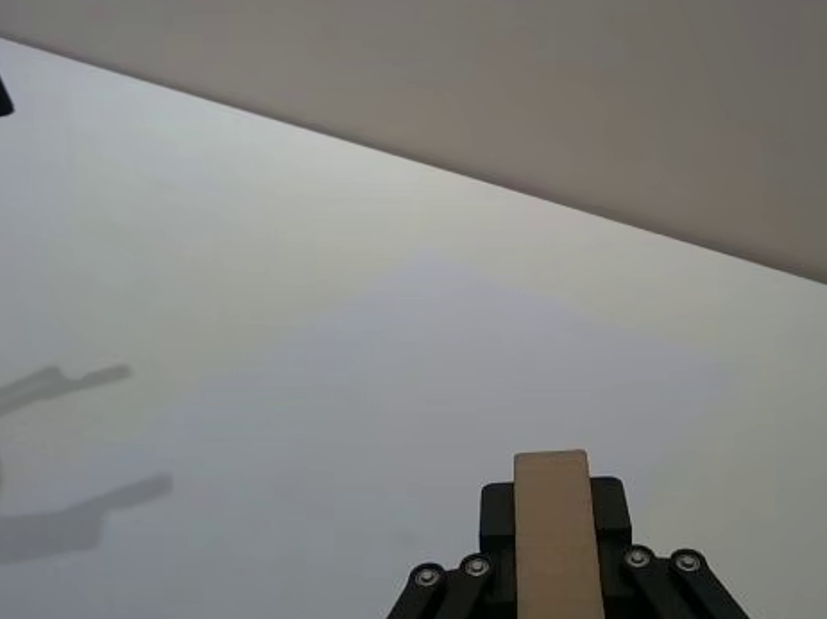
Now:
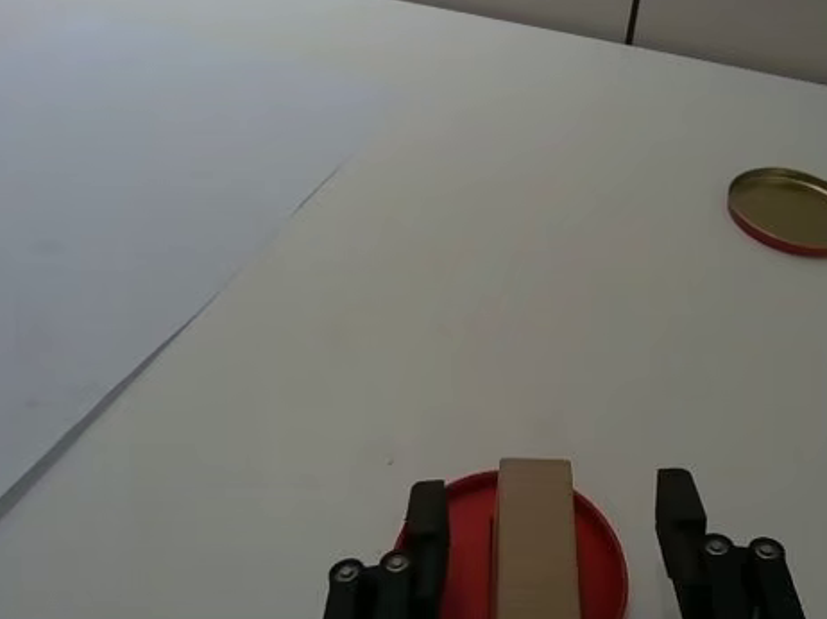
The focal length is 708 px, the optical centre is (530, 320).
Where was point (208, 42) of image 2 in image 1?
[512, 281]
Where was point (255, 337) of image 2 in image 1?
out of view
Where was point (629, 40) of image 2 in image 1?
out of view
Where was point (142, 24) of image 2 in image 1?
[451, 255]
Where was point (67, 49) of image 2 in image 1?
[388, 279]
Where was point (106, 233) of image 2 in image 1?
[440, 514]
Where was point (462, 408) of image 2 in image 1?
out of view
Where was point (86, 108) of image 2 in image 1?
[410, 351]
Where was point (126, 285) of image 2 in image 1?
hidden
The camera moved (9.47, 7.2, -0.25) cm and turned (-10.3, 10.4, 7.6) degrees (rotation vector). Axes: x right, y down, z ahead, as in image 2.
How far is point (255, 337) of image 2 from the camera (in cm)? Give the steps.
In image 1: out of view, so can't triangulate
Depth by eye ≈ 26.0 cm
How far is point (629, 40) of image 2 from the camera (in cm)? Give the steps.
In image 1: out of view, so can't triangulate
Depth by eye ≈ 46.9 cm
